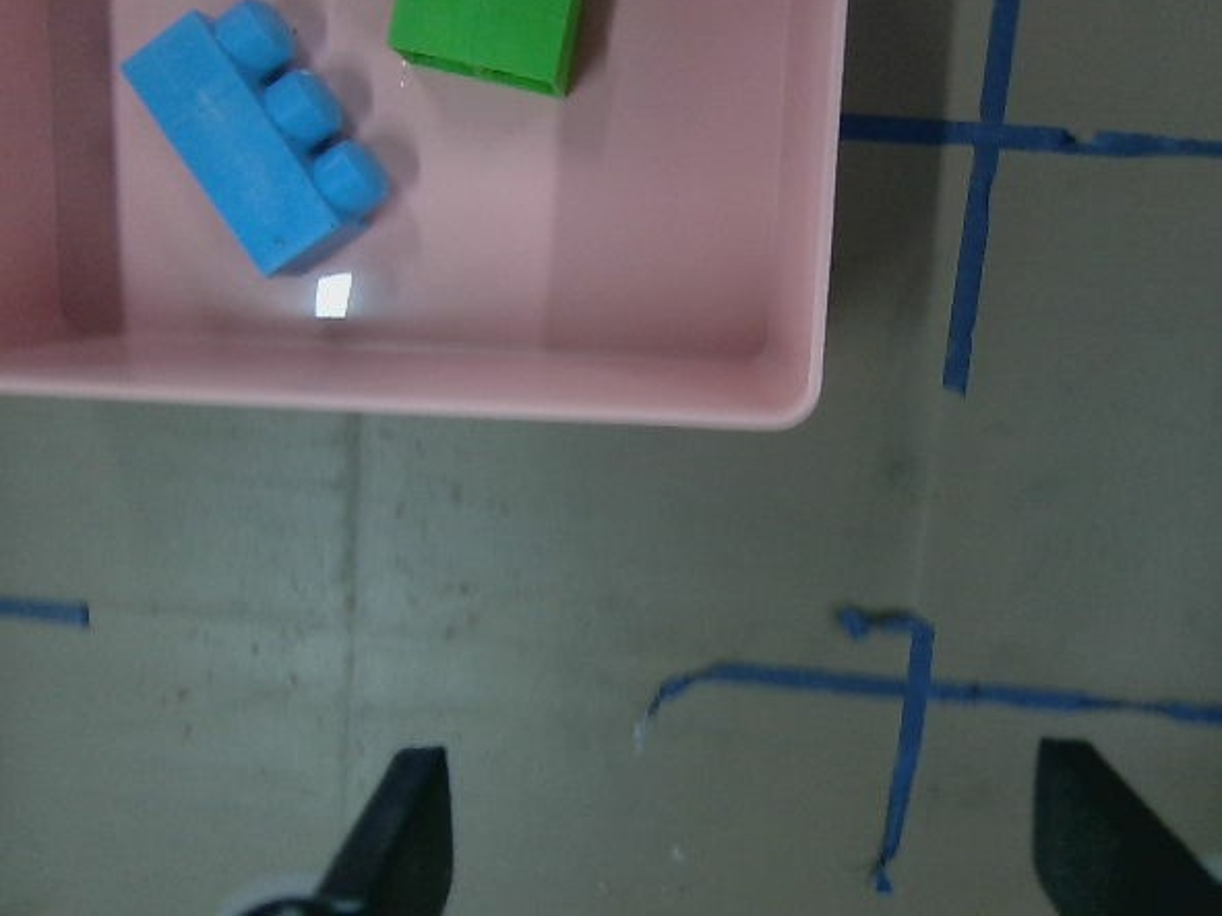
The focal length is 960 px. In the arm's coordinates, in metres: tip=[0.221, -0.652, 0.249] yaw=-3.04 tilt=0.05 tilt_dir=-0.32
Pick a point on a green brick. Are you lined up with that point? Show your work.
Green brick: pixel (489, 17)
Going straight down, the gripper lands at: (723, 501)
Gap right in the image ≈ -0.082 m
Gap up in the image ≈ 0.187 m
Image right, in the arm's axes = (cos(yaw), sin(yaw)) = (cos(-3.04), sin(-3.04)) = (-0.995, -0.101)
Image up, in the arm's axes = (-sin(yaw), cos(yaw)) = (0.101, -0.995)
Move = gap right × image right + gap up × image up = -0.082 × (-0.995, -0.101) + 0.187 × (0.101, -0.995) = (0.100, -0.178) m
Target = tip + move = (0.221, -0.652) + (0.100, -0.178) = (0.321, -0.830) m
Length of the move = √(0.100² + (-0.178)²) = 0.204 m
Lined up (within 0.02 m)? 0.204 ≥ 0.02, so no
